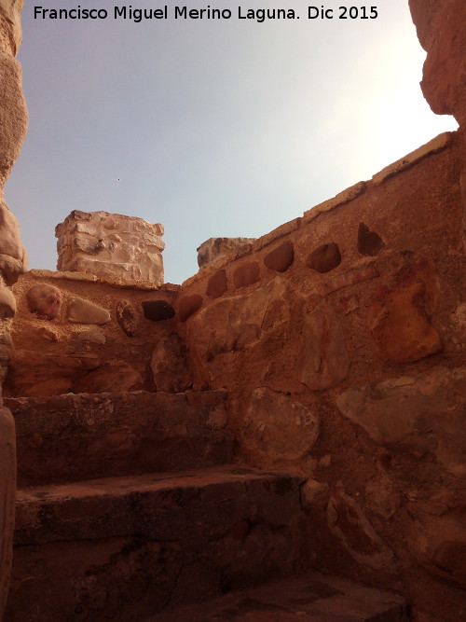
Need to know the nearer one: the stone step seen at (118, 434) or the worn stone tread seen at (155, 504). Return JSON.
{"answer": "worn stone tread"}

